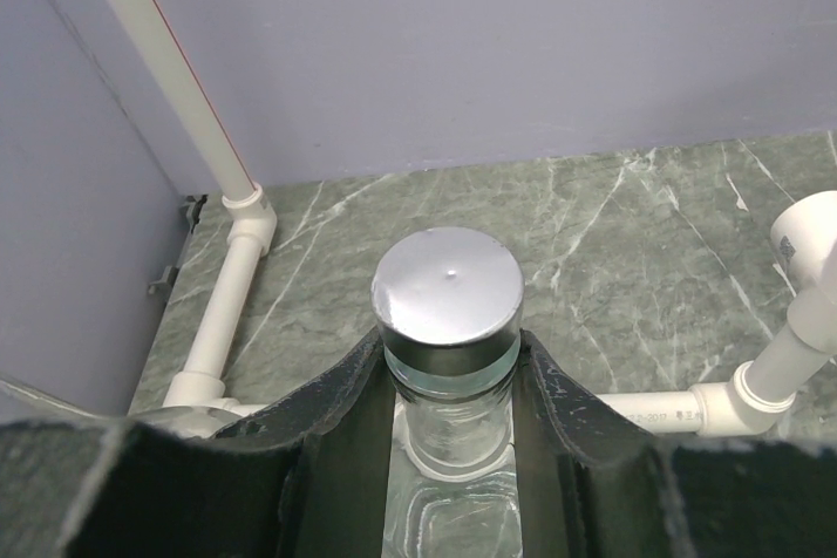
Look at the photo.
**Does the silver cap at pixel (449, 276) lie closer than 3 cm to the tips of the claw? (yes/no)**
no

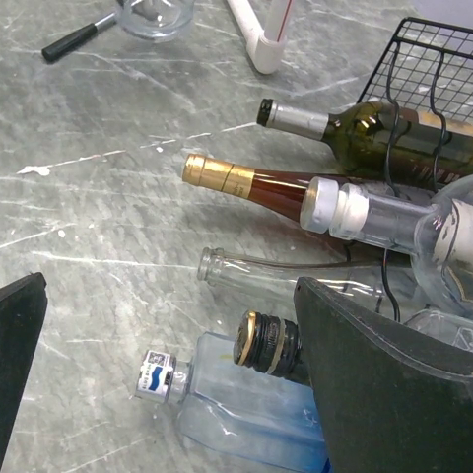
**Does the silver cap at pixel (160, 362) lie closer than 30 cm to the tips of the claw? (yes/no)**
yes

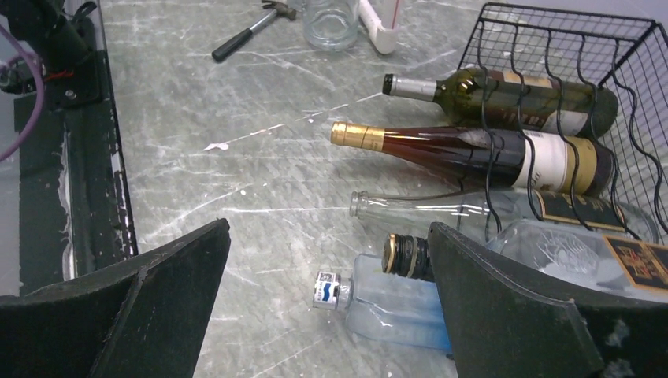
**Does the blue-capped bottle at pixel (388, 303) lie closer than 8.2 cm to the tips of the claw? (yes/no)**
no

